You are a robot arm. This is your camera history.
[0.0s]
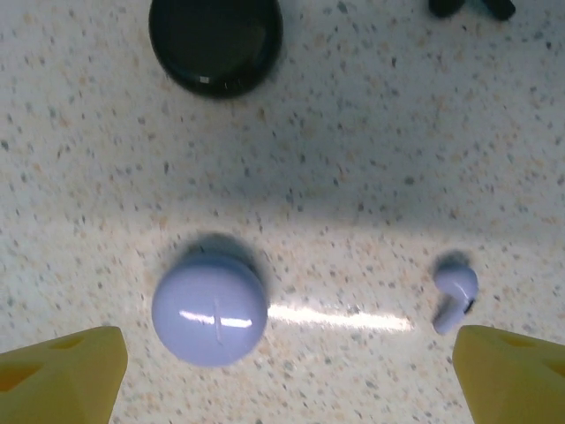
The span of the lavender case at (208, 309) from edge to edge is 48 millimeters.
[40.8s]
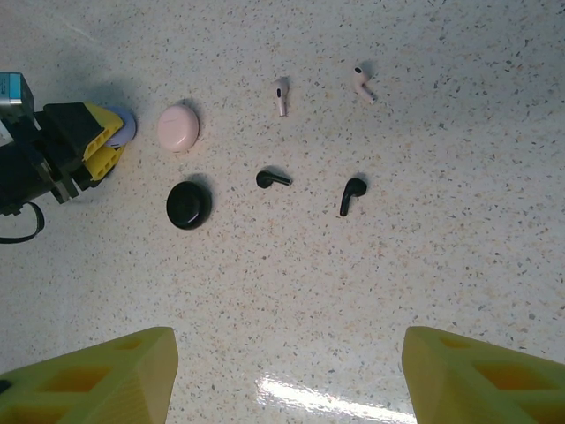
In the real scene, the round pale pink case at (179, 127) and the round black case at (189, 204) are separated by 80 millimeters, point to point.
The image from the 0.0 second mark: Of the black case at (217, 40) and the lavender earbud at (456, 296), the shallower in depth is the black case.
